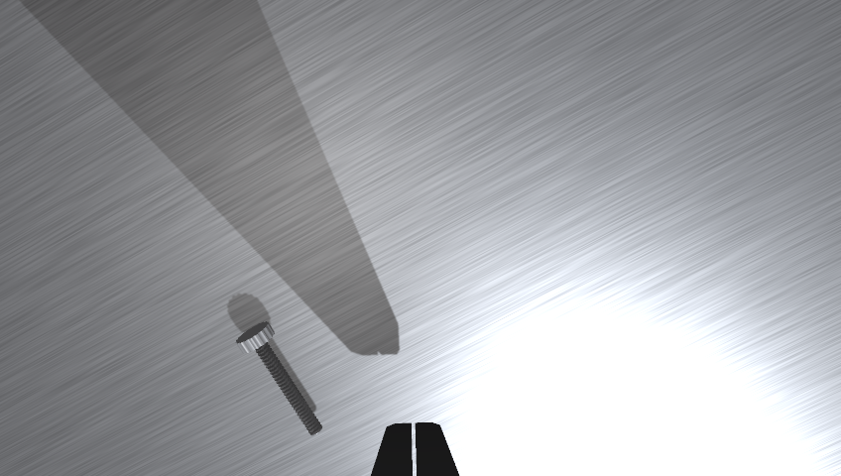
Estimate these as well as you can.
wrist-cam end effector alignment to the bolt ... left 27 mm, then up 8 mm
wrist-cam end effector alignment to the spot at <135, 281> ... left 54 mm, then up 26 mm
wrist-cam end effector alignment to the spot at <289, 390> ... left 25 mm, then up 4 mm
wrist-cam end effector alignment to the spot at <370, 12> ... left 7 mm, then up 75 mm
